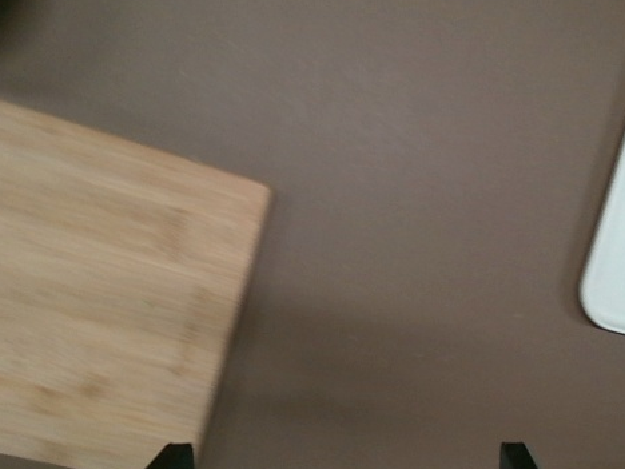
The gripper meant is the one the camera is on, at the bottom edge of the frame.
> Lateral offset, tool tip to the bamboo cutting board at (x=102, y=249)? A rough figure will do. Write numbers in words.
Left by one hundred eighty-five millimetres.
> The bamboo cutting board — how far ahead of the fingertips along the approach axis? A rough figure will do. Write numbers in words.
Two hundred one millimetres.
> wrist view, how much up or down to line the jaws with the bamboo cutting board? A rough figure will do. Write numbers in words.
Up by fifty-one millimetres.
